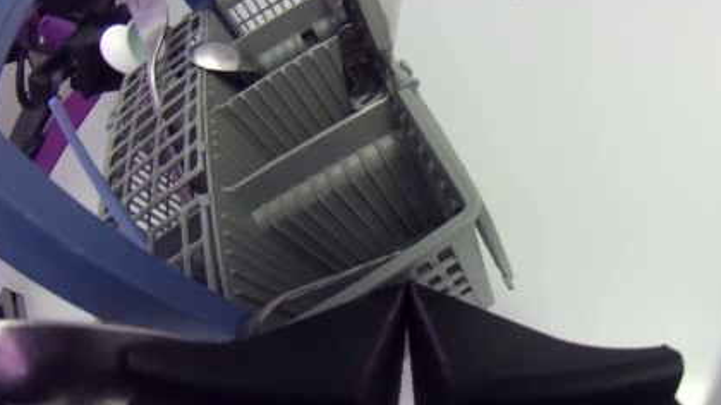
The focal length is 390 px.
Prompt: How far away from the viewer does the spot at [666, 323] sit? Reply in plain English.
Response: It's 145mm away.

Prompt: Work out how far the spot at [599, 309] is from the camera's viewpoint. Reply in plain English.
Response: Close to 164mm.

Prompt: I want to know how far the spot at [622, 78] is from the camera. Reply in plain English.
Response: Close to 214mm.

